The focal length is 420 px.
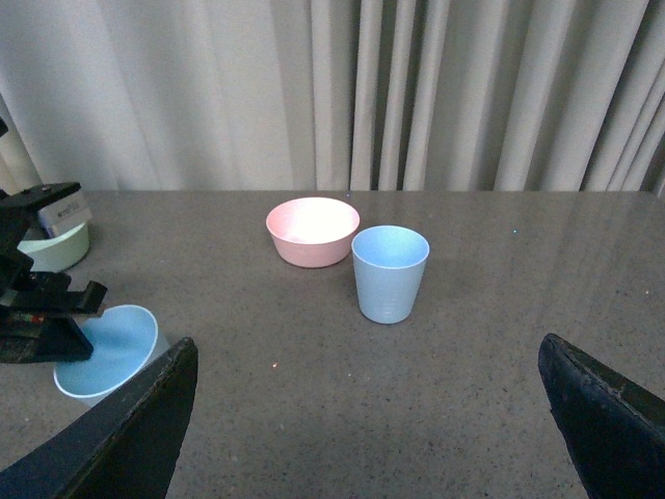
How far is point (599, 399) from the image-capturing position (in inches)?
3.13

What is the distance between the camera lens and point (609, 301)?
1.530ft

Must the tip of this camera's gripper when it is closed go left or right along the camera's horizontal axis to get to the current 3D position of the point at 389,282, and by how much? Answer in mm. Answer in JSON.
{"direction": "right", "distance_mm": 46}

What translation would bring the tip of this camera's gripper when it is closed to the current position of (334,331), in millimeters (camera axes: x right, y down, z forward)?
(-7, 57, 331)

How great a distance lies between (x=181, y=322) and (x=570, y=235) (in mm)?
535

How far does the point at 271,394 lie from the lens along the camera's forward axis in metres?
0.364

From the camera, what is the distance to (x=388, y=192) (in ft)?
2.353

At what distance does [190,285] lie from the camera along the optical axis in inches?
19.64

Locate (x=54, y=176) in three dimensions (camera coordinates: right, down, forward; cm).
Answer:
(-50.2, -14.1, 74.0)

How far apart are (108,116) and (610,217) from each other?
0.812 metres

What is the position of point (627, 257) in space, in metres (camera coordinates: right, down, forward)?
(0.390, 0.004, 0.543)

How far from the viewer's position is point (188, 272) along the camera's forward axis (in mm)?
520

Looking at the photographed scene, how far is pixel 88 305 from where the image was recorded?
11.26 inches

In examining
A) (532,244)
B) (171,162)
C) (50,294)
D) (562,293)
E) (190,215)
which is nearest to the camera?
(50,294)

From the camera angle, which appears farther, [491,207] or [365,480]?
[491,207]

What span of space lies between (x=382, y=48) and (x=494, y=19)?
0.154 m

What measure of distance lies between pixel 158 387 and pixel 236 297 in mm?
406

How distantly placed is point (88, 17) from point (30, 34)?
100 mm

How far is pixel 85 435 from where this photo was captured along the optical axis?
67 millimetres

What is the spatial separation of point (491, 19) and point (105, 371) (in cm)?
62.2

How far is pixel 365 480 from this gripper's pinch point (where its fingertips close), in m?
0.246

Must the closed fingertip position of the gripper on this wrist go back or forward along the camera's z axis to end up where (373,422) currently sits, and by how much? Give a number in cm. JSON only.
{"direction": "forward", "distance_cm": 24.0}

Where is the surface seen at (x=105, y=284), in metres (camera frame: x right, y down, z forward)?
(-0.277, 0.036, 0.500)

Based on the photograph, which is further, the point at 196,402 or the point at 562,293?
the point at 562,293

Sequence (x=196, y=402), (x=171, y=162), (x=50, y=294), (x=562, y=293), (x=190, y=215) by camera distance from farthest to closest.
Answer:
(x=171, y=162)
(x=190, y=215)
(x=562, y=293)
(x=196, y=402)
(x=50, y=294)

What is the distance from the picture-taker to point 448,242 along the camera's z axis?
0.576m

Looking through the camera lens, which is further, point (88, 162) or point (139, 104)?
point (88, 162)
